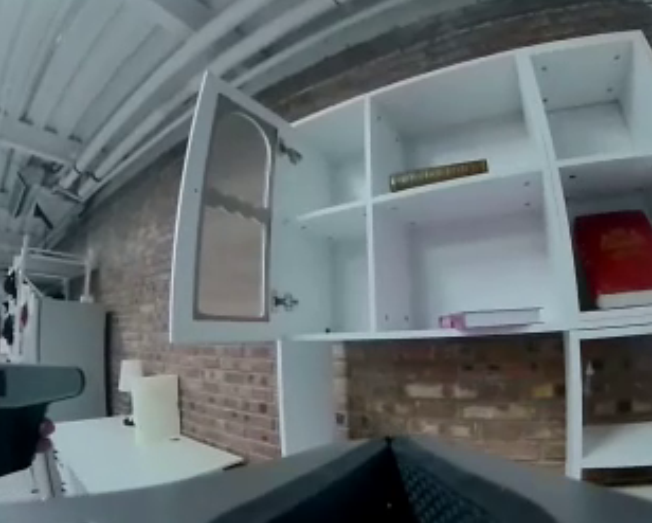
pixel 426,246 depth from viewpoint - 899 millimetres
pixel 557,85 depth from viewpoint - 639 millimetres
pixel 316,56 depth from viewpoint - 1469 millimetres
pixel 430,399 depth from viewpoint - 875 millimetres
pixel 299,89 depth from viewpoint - 1499 millimetres
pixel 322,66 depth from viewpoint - 1445 millimetres
